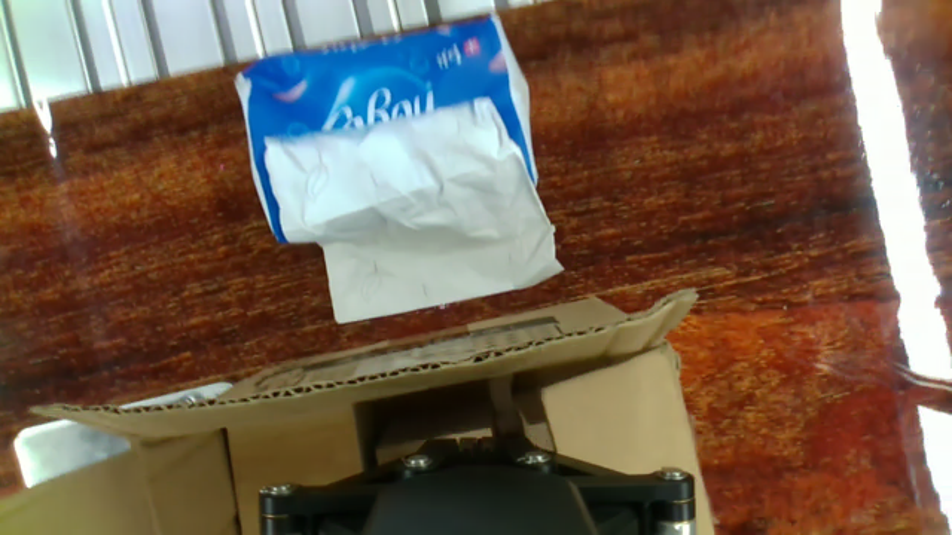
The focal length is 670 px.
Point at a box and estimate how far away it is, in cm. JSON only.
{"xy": [560, 370], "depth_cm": 25.4}
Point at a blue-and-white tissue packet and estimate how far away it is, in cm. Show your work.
Location: (388, 118)
Edges: (260, 198), (531, 148)
Apparent size = √((531 − 260)² + (198 − 148)²) = 276 px
Actual size ≈ 14.4 cm
Depth = focal length × actual size / apparent size = 670 × 14.4 / 276 = 35.0 cm
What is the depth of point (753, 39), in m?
0.396
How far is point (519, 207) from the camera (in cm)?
36.0
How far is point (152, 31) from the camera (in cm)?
38.8
